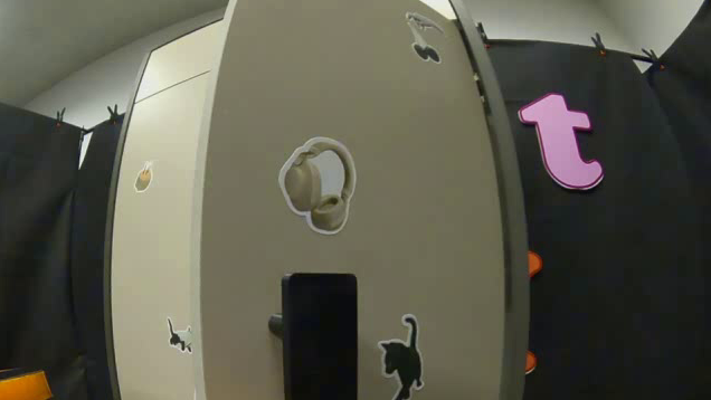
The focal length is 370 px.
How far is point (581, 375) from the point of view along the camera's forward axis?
1.994 ft

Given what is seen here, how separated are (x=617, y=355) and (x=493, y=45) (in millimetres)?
1001

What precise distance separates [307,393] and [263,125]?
139mm

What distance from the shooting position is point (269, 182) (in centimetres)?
16.3

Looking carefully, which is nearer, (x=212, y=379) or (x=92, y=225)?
(x=212, y=379)

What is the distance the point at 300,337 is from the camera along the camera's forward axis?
0.392ft

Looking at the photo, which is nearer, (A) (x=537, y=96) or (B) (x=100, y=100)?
(A) (x=537, y=96)

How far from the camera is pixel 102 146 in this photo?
1.06m

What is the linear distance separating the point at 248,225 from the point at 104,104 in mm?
2501

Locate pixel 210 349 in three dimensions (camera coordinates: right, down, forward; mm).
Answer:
(-60, 68, 127)

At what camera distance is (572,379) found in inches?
24.12

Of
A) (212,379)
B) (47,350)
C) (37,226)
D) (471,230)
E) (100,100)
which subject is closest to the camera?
(212,379)

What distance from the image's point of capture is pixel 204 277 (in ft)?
0.45

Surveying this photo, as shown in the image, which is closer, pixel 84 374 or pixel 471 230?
pixel 471 230

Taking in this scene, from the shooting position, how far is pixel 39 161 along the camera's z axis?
880 millimetres

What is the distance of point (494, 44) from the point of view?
95.0cm

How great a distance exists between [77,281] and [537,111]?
143.9cm

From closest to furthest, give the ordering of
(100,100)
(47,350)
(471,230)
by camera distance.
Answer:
(471,230)
(47,350)
(100,100)

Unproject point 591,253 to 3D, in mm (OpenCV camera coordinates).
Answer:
(555, 103, 701)

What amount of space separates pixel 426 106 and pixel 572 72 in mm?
932

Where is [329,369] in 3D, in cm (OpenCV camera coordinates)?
(-0.9, 7.2, 12.1)

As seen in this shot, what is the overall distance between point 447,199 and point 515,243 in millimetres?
68

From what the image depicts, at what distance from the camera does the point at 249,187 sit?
158 mm
